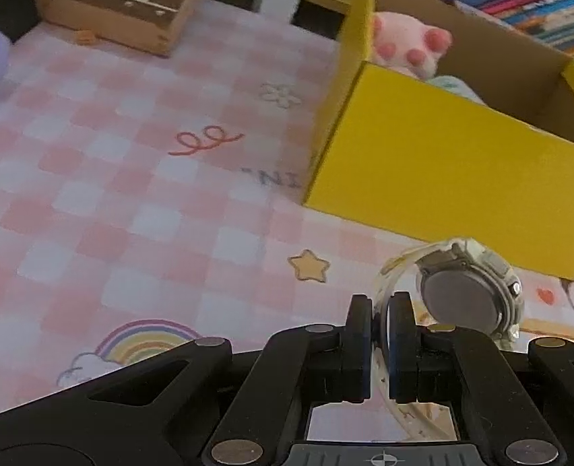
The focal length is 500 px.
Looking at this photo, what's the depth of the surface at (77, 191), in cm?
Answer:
30.2 centimeters.
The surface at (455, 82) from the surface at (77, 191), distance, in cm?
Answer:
29.1 centimeters.
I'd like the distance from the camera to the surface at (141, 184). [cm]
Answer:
32.3 centimeters.
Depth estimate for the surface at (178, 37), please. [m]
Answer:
0.435 meters.
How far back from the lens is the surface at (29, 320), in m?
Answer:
0.238 meters.
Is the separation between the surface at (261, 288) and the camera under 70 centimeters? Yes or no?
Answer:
Yes.
